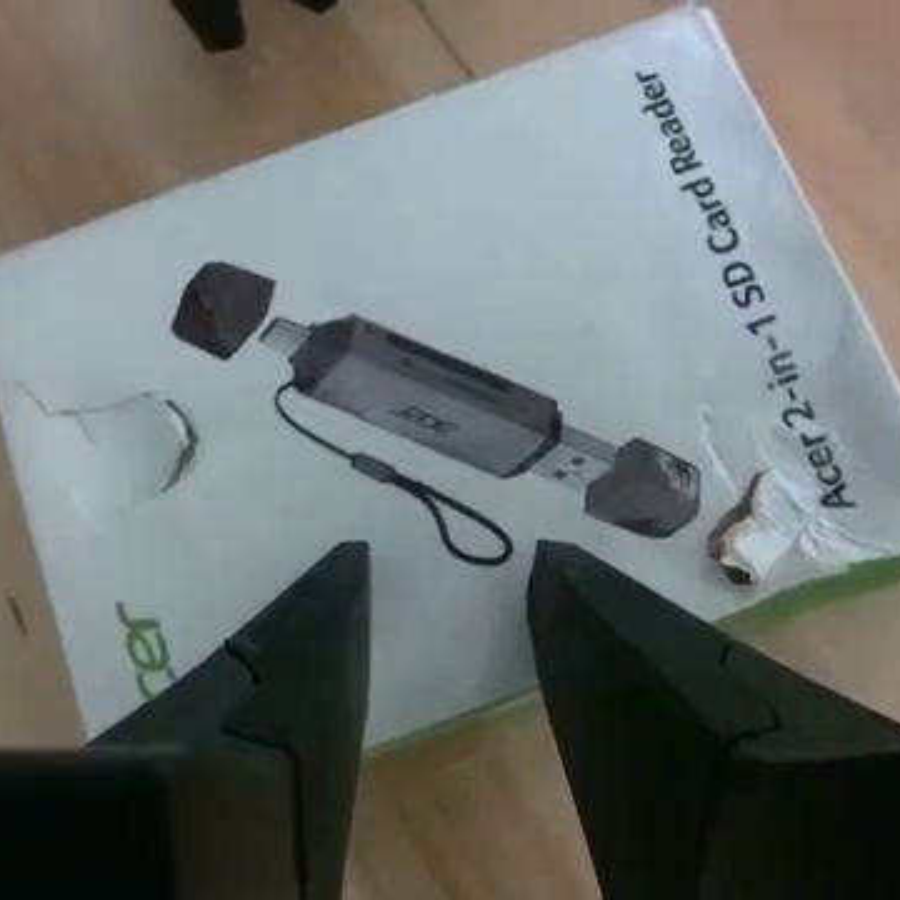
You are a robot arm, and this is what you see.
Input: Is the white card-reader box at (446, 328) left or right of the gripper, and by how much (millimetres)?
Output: Maybe 3 millimeters left.
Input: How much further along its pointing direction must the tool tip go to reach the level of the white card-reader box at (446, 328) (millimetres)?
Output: 16 millimeters along the approach axis.
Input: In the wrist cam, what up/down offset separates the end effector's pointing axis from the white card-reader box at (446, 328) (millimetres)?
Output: Just 32 millimeters up.
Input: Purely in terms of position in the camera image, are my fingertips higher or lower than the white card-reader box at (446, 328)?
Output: In the camera image, the fingertips appear lower than the white card-reader box at (446, 328).
